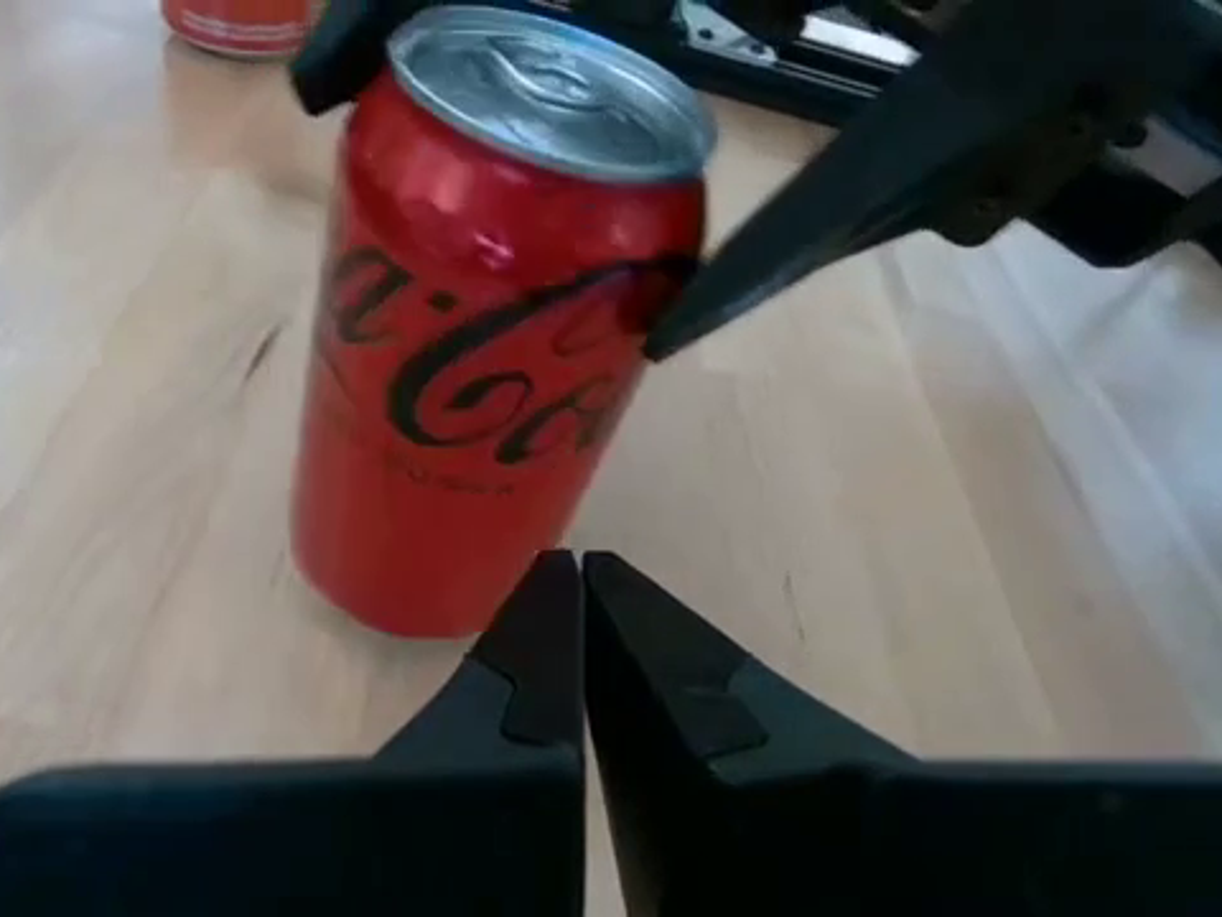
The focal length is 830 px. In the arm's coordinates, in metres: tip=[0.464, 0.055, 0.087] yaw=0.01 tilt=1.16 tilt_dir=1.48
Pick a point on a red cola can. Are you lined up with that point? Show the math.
Red cola can: at (492, 345)
Where the gripper would land if it went straight down: (450, 844)
Gap right in the image ≈ -0.014 m (measured parallel to the ground, though from here the point appears right of the landing spot)
Gap up in the image ≈ 0.037 m
Image right, in the arm's axes = (cos(yaw), sin(yaw)) = (cos(0.01), sin(0.01)) = (1.000, 0.010)
Image up, in the arm's axes = (-sin(yaw), cos(yaw)) = (-0.010, 1.000)
Move = gap right × image right + gap up × image up = -0.014 × (1.000, 0.010) + 0.037 × (-0.010, 1.000) = (-0.014, 0.037) m
Goal = tip + move = (0.464, 0.055) + (-0.014, 0.037) = (0.450, 0.092) m
Distance to move = √((-0.014)² + 0.037²) = 0.040 m
Lined up (within 0.02 m)? 0.040 ≥ 0.02, so no
